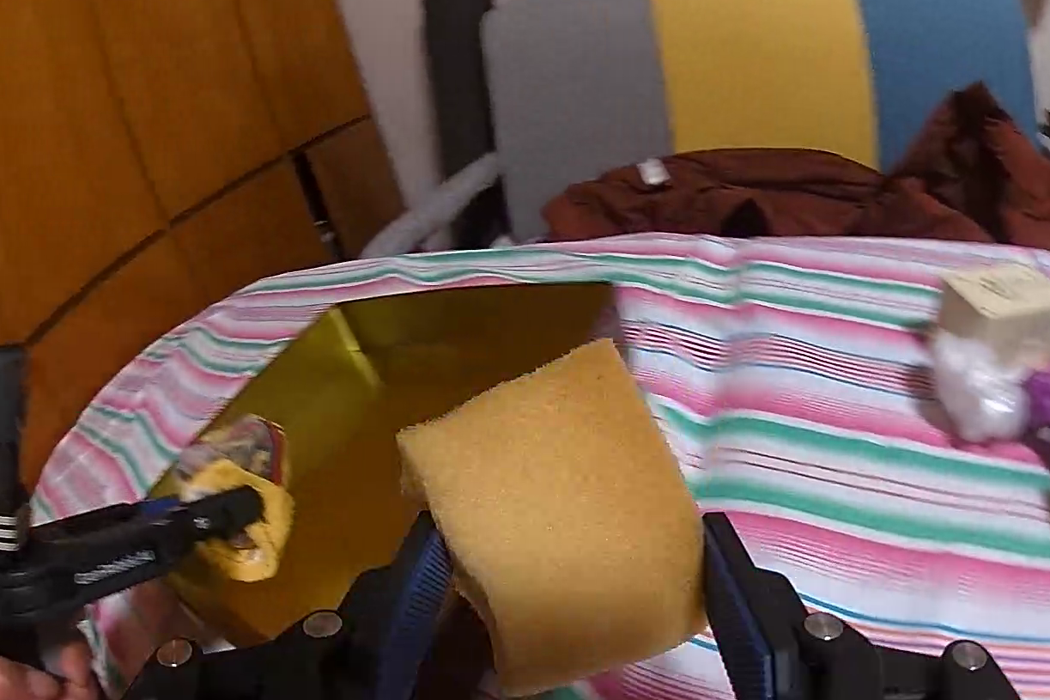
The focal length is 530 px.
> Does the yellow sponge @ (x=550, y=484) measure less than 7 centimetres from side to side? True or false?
true
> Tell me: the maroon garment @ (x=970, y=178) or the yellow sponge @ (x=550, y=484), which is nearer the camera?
the yellow sponge
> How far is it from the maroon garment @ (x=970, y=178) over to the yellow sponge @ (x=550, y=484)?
86.0 centimetres
